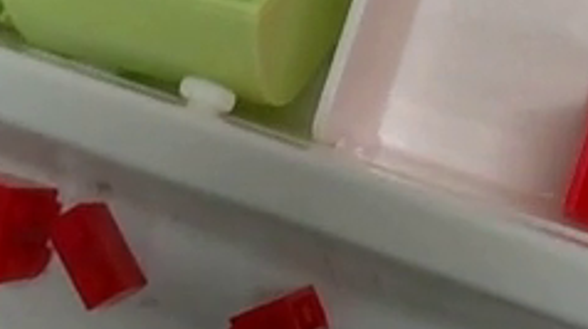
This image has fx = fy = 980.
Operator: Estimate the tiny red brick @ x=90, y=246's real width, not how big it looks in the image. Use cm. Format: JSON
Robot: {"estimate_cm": 1.0}
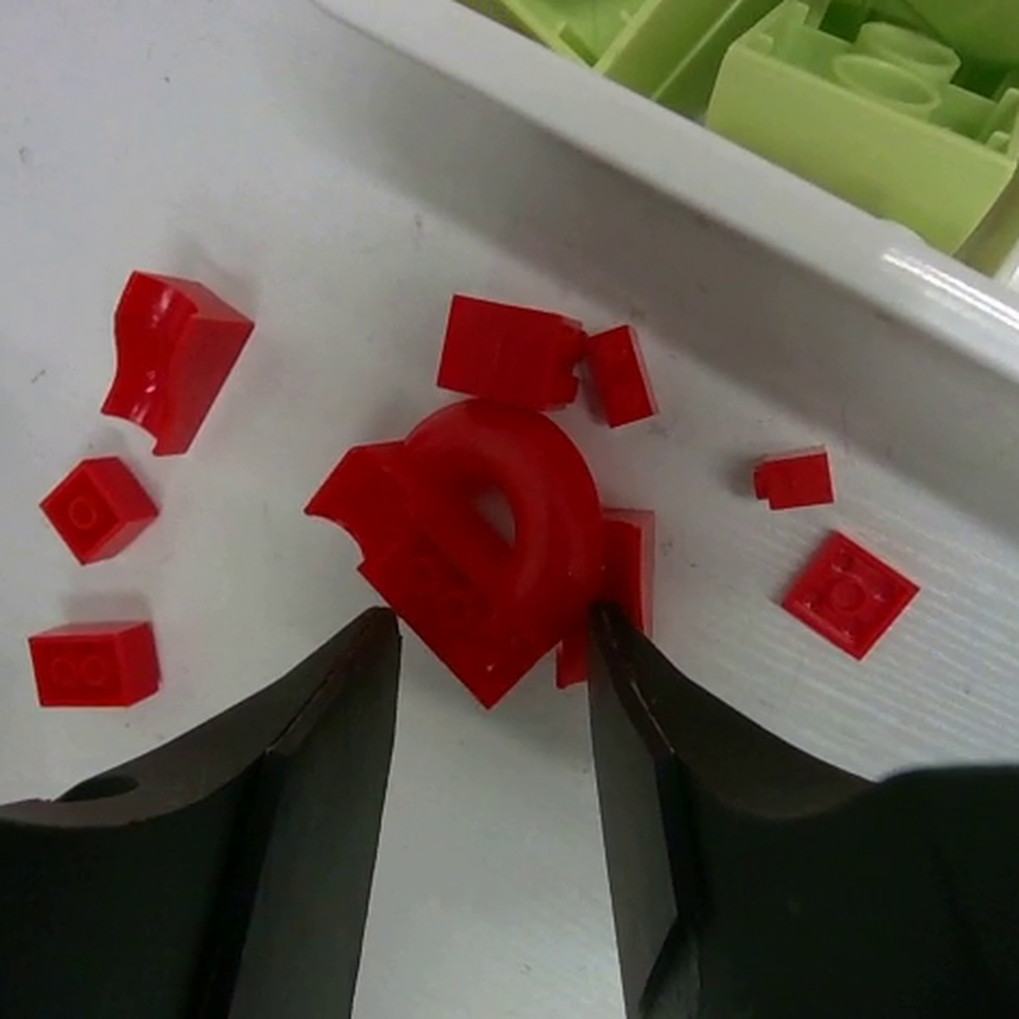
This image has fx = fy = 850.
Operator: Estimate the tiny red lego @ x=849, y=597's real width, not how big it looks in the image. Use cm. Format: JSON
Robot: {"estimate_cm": 1.7}
